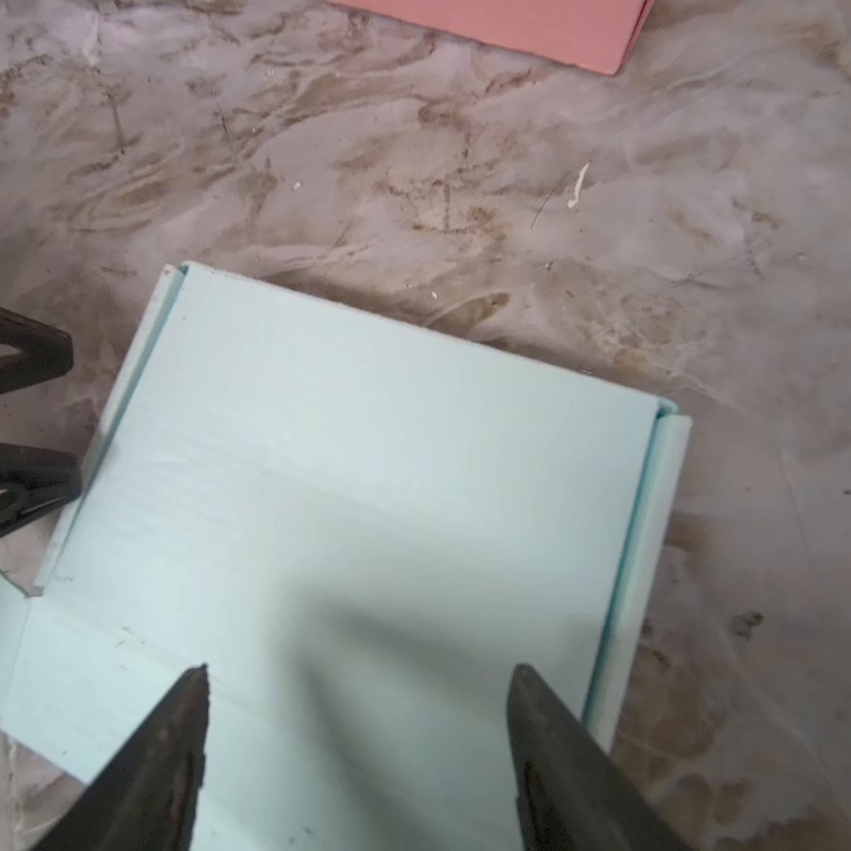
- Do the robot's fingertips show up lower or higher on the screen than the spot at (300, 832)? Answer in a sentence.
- The robot's fingertips are higher in the photo.
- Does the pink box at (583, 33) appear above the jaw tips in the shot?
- Yes.
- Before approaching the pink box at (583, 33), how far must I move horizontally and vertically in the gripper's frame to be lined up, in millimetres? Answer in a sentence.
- The alignment correction needed for the pink box at (583, 33) in the gripper frame is 86 millimetres right and 127 millimetres up.
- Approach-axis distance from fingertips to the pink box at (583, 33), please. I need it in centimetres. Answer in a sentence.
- Moving straight along its axis, the tool tip reaches the level of the pink box at (583, 33) after 15.3 centimetres.
